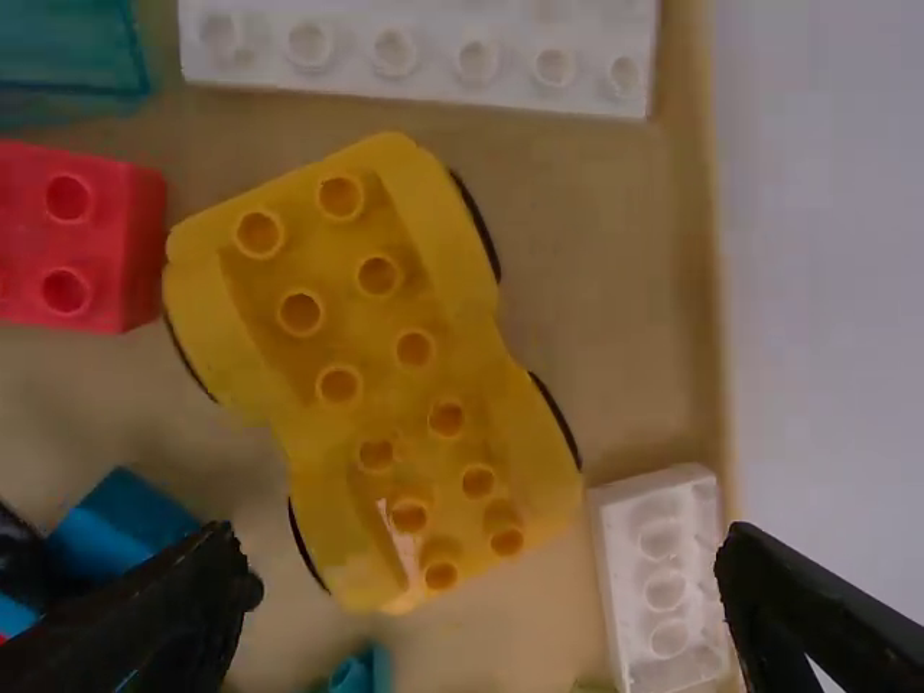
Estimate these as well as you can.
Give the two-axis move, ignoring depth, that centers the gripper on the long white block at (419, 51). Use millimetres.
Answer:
Left 12 mm, up 77 mm
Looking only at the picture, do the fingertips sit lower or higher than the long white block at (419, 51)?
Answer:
Lower
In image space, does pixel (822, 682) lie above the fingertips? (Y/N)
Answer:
N
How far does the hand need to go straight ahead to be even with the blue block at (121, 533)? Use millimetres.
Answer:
17 mm
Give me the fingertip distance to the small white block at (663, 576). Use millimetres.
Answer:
81 mm
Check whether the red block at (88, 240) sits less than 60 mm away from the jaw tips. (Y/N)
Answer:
N
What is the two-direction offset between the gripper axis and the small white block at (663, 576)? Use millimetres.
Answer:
Right 51 mm, down 49 mm
